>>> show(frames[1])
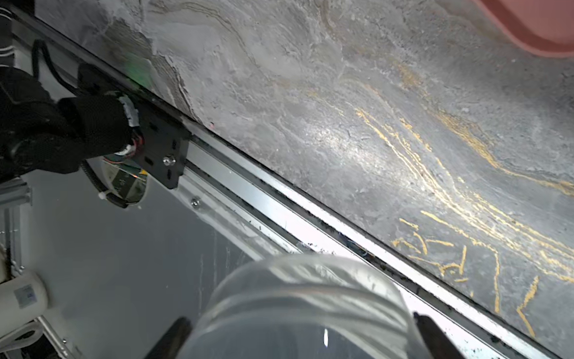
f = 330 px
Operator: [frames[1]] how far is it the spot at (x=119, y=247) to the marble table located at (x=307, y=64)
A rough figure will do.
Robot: Taking depth into account, the spot at (x=119, y=247) and the marble table located at (x=307, y=64) are 38 cm apart.
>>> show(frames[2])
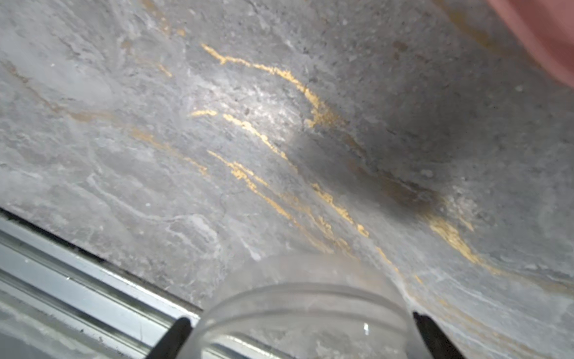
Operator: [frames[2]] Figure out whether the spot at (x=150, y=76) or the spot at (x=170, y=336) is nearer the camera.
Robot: Depth-wise, of the spot at (x=170, y=336) and the spot at (x=150, y=76), the nearer is the spot at (x=170, y=336).
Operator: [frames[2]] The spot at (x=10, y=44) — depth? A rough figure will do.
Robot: The distance between the camera and the spot at (x=10, y=44) comes out to 14 cm.
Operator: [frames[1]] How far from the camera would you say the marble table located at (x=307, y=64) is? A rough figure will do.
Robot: The distance between the lens and the marble table located at (x=307, y=64) is 26 cm.
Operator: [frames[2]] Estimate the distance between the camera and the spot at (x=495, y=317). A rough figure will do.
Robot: The spot at (x=495, y=317) appears at a camera distance of 13 cm.
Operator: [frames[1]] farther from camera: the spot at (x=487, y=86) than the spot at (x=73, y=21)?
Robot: No.
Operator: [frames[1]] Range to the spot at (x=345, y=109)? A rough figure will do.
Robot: The camera is separated from the spot at (x=345, y=109) by 25 cm.
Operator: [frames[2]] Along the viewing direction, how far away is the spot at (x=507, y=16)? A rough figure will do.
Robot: Relative to the camera, the spot at (x=507, y=16) sits at a depth of 8 cm.
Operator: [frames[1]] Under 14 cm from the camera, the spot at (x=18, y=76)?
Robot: No.
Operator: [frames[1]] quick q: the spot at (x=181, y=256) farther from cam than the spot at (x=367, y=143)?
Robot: Yes.
